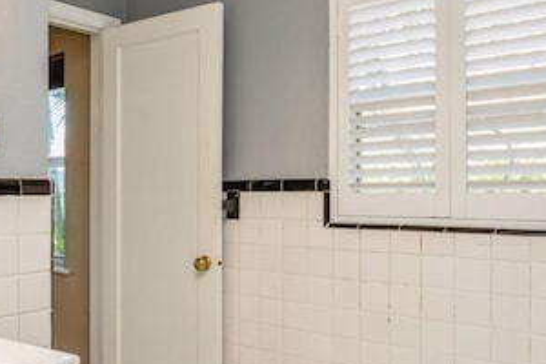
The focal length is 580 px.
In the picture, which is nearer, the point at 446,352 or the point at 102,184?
the point at 446,352

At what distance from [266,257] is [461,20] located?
1184mm

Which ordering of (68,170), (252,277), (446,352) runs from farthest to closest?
(68,170)
(252,277)
(446,352)

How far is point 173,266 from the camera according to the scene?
267 cm

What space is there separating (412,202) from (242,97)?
0.89 m

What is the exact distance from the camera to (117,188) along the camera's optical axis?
2844mm

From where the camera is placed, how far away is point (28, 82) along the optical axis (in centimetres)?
173

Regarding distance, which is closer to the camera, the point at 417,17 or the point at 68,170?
the point at 417,17

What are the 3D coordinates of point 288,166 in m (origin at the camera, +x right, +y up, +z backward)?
(0.05, 0.06, -2.51)

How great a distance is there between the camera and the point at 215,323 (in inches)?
101

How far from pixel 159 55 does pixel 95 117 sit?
1.83 ft

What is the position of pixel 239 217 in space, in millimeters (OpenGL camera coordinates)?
(-162, -162, -2642)

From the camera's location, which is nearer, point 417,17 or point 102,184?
point 417,17

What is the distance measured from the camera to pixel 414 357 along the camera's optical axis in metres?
2.23

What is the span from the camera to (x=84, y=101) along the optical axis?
10.6 feet

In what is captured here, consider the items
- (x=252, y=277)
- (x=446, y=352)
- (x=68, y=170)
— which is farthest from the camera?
(x=68, y=170)

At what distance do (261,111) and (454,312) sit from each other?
3.65ft

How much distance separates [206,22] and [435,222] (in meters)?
1.27

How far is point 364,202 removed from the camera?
2323 millimetres

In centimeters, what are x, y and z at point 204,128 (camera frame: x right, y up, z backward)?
(-31, 24, -256)

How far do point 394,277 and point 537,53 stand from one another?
893mm

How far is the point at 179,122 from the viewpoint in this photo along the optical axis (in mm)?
2639

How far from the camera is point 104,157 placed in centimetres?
288
